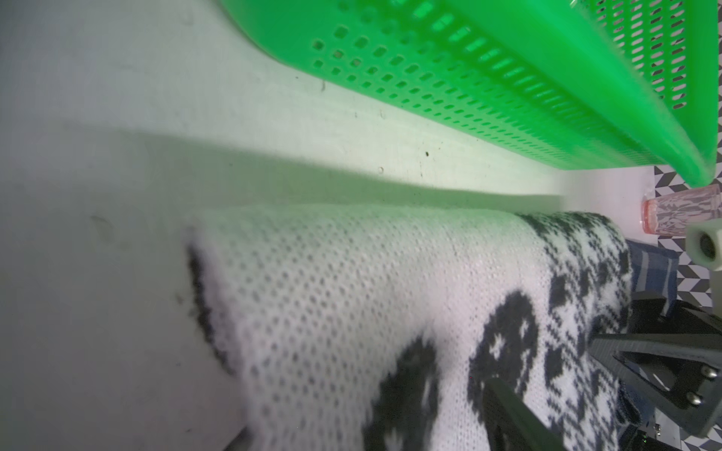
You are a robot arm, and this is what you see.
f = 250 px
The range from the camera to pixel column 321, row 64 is 107 mm.
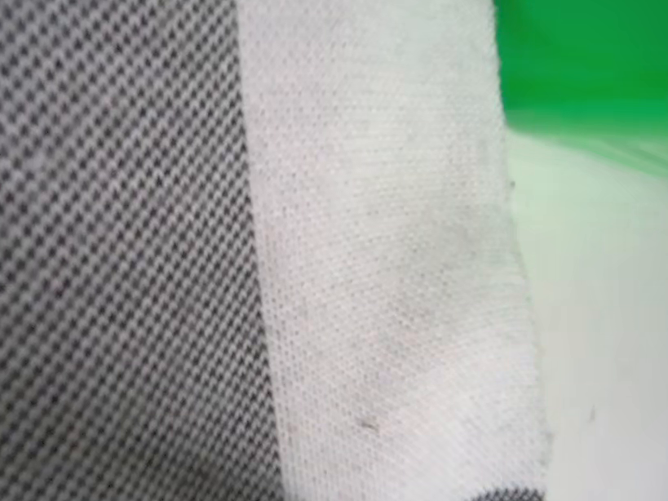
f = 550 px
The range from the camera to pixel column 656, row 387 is 278 mm.
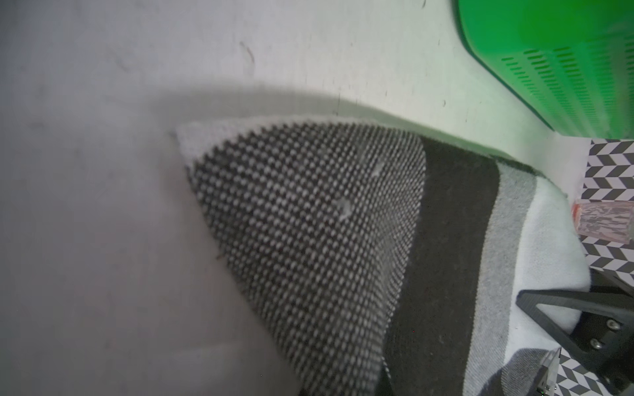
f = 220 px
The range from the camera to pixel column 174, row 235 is 62 mm.
